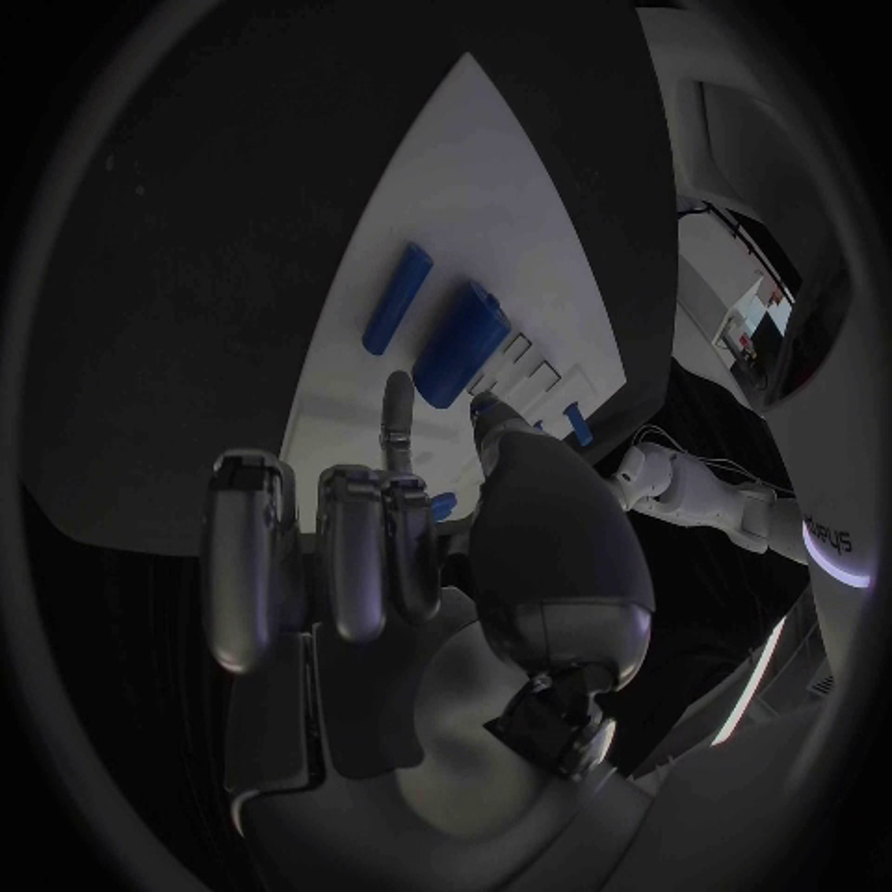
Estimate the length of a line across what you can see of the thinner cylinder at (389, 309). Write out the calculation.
Physical size ≈ 5.1 cm
Edges: (367, 350), (423, 249)
Size in pixels = sqrt((423 - 367)^2 + (350 - 249)^2) = 115 px
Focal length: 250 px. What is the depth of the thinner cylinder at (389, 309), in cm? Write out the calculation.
Depth = focal length * physical size / size in pixels = 250 * 5.1 / 115 = 11.1 cm
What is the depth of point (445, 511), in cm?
38.3
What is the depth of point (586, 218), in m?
0.121
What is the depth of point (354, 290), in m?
0.114
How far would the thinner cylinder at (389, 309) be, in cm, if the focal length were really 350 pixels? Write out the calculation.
Depth = focal length * physical size / size in pixels = 350 * 5.1 / 115 = 15.5 cm
